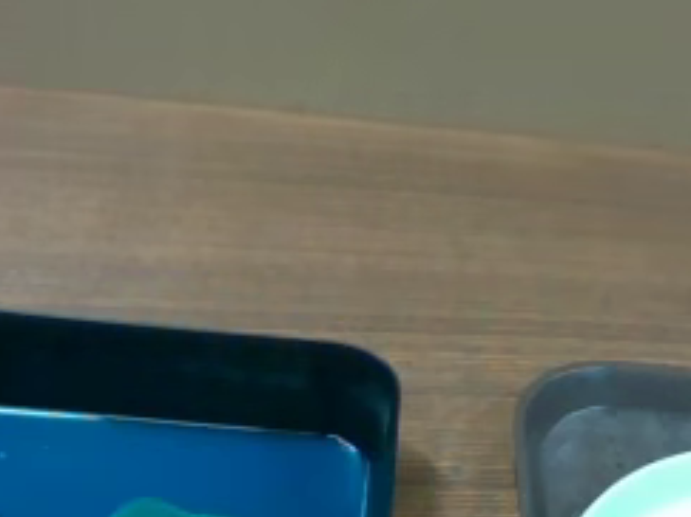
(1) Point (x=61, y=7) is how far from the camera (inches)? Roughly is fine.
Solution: 23 in
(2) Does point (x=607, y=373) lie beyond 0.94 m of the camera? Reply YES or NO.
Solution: NO
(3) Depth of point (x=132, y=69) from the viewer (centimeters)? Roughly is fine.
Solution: 60 cm
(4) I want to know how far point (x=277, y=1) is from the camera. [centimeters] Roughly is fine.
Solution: 57 cm
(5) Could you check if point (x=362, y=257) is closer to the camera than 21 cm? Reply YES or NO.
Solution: NO
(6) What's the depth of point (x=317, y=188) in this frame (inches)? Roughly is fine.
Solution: 21 in
